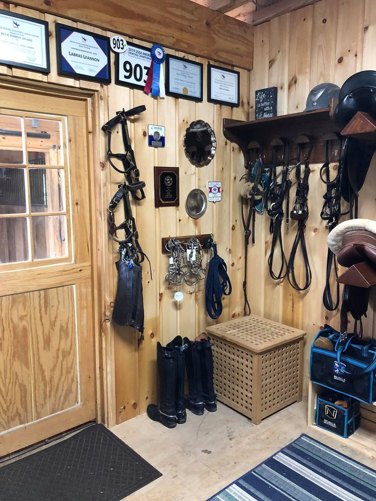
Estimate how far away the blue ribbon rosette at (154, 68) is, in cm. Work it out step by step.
Edge pixels: (154, 44), (154, 97)
Physical size ≈ 31.4 cm
Size in pixels = 97 - 44 = 53 px
Focal length ≈ 420 px
Distance from the camera = focal length · physical size / size in pixels = 420 · 31.4 / 53 = 248.8 cm
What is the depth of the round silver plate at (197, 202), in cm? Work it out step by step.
Edge pixels: (196, 188), (196, 220)
Physical size ≈ 21.3 cm
Size in pixels = 220 - 188 = 32 px
Distance from the camera = focal length · physical size / size in pixels = 420 · 21.3 / 32 = 279.6 cm
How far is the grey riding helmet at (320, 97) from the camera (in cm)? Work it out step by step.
Edge pixels: (304, 110), (340, 88)
Physical size ≈ 24.7 cm
Size in pixels = √((340 - 304)² + (110 - 88)²) = 42 px
Distance from the camera = focal length · physical size / size in pixels = 420 · 24.7 / 42 = 247.0 cm
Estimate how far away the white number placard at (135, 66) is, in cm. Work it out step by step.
Edge pixels: (132, 43), (132, 89)
Physical size ≈ 26.3 cm
Size in pixels = 89 - 43 = 46 px
Distance from the camera = focal length · physical size / size in pixels = 420 · 26.3 / 46 = 240.1 cm
